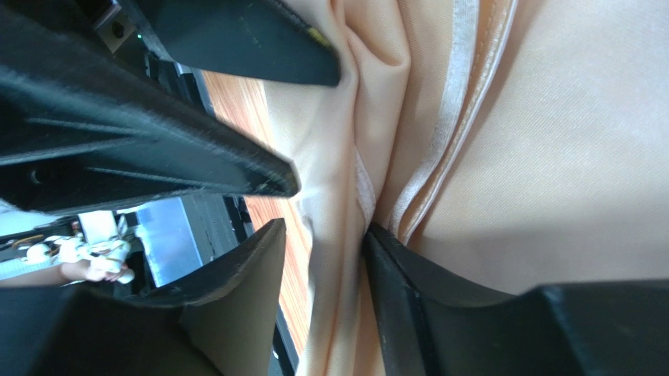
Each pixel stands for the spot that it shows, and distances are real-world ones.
How far is it from pixel 208,52 over to pixel 230,59?
roughly 0.8 cm

Could you tell me how far apart pixel 229,106 and pixel 563,207 really are?
roughly 21.2 cm

what is distance between pixel 265,124 and pixel 238,236
roughly 12.4 cm

What's the camera's distance to pixel 208,52?
roughly 12.0 cm

What's the camera's distance to pixel 230,59?
roughly 12.0 cm

